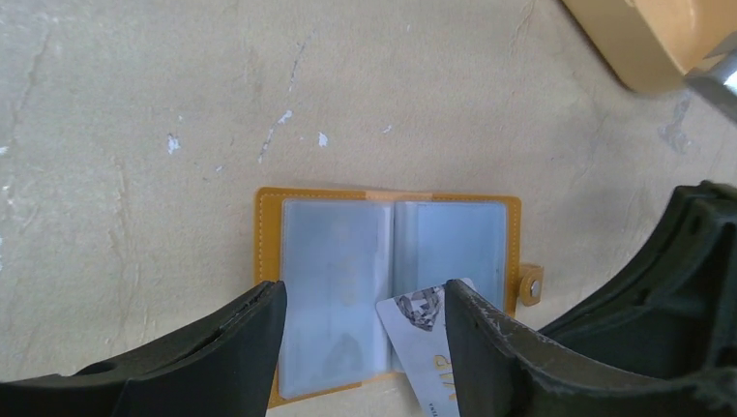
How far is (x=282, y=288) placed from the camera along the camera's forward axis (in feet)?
0.476

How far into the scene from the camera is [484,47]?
250mm

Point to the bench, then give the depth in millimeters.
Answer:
[114,129], 189 millimeters

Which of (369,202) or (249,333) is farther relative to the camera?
(369,202)

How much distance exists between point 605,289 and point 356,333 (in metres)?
0.121

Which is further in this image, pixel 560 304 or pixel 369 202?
pixel 560 304

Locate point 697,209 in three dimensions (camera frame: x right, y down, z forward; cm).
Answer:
(11.8, 0.0, 14.2)

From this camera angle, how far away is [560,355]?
0.261ft

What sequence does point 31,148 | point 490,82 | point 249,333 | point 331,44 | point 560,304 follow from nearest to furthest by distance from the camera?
point 249,333, point 31,148, point 331,44, point 490,82, point 560,304

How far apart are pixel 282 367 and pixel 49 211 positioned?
123mm

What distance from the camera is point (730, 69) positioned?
5.16 inches

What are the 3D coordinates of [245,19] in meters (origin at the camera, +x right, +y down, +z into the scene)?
(-0.060, -0.092, 0.206)

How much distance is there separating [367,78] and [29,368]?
0.671ft

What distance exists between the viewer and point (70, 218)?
0.184 metres

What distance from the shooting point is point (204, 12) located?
200mm

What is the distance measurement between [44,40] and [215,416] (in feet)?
0.594

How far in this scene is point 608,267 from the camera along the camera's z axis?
0.285 meters

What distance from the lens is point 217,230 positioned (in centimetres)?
20.3
